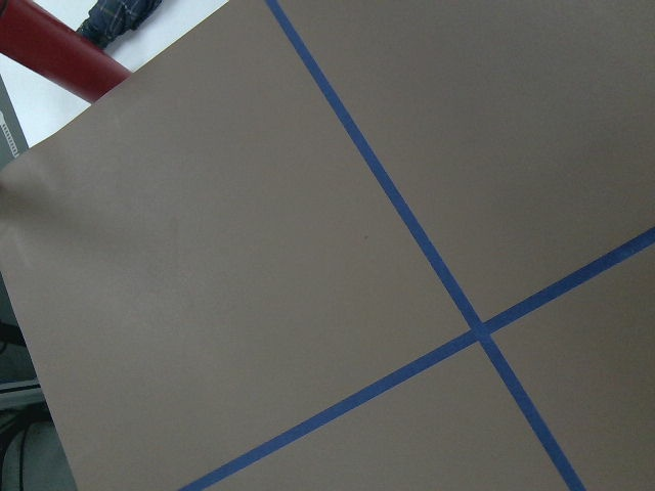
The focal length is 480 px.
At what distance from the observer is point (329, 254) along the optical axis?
16.29 inches

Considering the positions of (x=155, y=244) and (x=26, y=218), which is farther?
(x=26, y=218)

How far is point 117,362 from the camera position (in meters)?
0.455

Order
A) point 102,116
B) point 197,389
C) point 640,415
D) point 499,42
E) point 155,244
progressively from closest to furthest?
point 640,415, point 499,42, point 197,389, point 155,244, point 102,116

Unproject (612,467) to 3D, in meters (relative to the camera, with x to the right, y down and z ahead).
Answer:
(0.201, 0.156, 0.335)

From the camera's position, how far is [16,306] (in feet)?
1.628

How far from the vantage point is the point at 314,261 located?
416 millimetres

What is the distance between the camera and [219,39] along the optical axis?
476mm

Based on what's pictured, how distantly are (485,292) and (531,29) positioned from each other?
222mm

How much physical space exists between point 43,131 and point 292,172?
0.355 meters

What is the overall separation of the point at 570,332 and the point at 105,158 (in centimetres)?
46.0

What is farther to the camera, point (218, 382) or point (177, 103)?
point (177, 103)

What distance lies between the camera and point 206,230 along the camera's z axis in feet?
1.474

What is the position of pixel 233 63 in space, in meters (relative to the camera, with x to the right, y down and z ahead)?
(-0.092, -0.181, 0.468)

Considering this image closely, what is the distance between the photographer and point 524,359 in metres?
0.360

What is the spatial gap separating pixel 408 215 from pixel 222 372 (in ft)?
0.704

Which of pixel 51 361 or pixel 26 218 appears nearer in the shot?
pixel 51 361

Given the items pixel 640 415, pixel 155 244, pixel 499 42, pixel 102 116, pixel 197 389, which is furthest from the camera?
pixel 102 116

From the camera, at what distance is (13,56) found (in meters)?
0.440

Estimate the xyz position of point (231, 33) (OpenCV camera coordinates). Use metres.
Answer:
(-0.096, -0.214, 0.473)

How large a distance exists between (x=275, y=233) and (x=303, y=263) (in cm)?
3.8

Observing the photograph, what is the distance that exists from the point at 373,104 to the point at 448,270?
16.1 centimetres

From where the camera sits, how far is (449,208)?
15.41 inches
